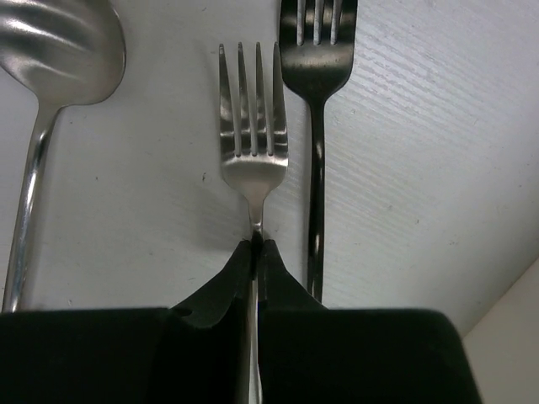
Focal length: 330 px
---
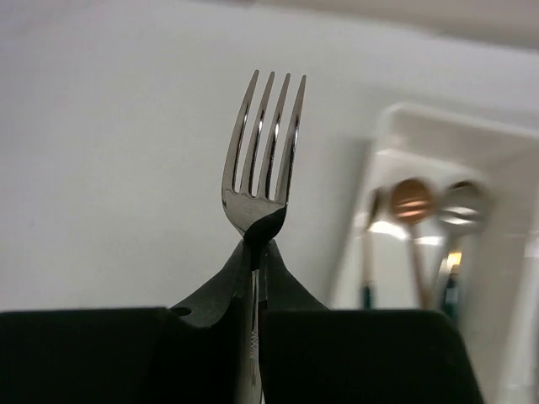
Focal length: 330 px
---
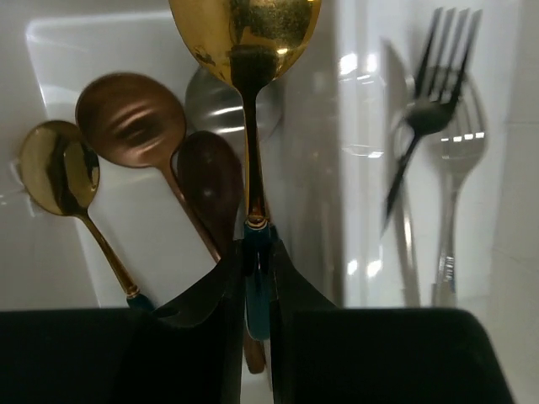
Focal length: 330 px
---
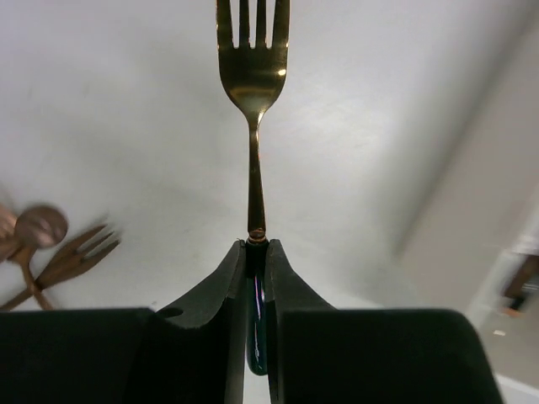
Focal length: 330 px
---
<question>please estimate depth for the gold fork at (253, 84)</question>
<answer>5.0 in.</answer>
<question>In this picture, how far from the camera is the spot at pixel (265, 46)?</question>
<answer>4.9 in.</answer>
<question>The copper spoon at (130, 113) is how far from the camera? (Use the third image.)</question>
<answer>6.0 in.</answer>
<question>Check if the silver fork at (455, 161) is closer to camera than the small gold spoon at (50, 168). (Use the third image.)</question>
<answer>Nope.</answer>
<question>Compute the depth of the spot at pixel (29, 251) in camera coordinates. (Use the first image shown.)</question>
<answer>5.8 in.</answer>
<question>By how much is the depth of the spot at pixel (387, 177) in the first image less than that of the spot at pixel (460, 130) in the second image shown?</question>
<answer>5.9 in.</answer>
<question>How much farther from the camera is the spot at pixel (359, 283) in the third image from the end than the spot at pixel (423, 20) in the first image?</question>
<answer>9.3 in.</answer>
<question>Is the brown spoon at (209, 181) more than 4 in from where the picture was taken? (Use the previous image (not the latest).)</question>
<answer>Yep.</answer>
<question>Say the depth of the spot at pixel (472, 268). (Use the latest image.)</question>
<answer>7.0 in.</answer>
